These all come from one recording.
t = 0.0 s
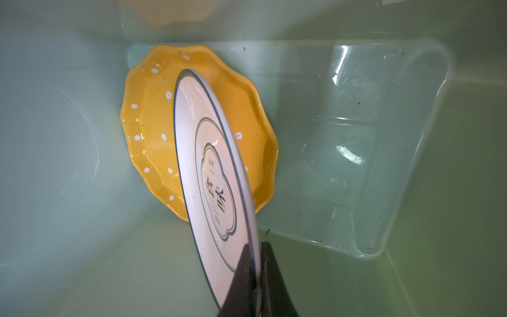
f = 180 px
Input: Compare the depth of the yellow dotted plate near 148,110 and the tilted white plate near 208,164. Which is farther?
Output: the yellow dotted plate
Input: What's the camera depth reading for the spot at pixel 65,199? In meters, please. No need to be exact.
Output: 0.18 m
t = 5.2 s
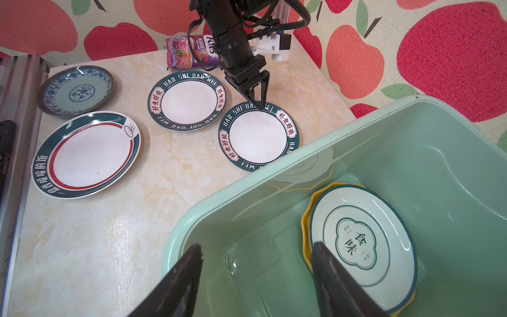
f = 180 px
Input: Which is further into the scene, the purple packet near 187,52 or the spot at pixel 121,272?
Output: the purple packet near 187,52
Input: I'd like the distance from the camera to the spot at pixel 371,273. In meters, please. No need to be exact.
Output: 0.29 m
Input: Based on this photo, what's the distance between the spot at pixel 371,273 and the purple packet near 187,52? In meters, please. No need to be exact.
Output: 0.60 m
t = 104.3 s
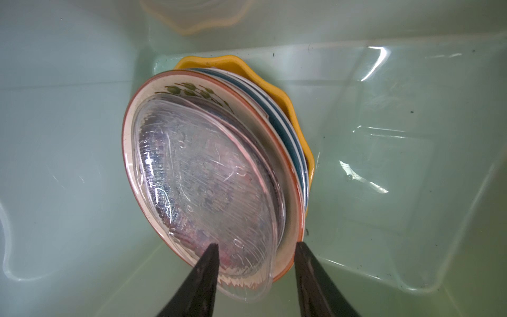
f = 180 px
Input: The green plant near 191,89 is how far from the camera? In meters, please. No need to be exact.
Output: 0.12 m
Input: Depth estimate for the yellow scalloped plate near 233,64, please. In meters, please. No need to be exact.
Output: 0.14 m
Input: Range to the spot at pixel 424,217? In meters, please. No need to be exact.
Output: 0.14 m
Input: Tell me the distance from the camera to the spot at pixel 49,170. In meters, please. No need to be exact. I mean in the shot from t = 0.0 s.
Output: 0.17 m
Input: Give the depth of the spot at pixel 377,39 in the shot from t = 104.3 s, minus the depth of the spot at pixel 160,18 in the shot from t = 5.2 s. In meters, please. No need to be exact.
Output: -0.40 m
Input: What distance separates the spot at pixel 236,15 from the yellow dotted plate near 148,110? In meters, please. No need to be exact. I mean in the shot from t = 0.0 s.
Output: 0.14 m
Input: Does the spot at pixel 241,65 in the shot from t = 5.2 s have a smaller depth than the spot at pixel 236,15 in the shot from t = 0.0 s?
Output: nope
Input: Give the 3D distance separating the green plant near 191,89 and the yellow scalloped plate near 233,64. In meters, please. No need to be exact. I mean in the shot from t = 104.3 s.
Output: 0.04 m
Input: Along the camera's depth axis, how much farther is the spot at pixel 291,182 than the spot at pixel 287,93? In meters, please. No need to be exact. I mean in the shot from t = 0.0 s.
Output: 0.03 m
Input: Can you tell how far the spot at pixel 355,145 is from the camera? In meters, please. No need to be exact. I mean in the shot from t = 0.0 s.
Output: 0.16 m
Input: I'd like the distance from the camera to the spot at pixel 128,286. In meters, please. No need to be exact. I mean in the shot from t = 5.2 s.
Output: 0.27 m
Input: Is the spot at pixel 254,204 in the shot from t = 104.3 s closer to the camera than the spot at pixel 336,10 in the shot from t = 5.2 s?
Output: yep
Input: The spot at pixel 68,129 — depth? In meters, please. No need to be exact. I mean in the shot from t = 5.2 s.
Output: 0.37 m
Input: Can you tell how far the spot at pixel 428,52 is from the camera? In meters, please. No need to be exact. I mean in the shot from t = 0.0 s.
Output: 0.13 m
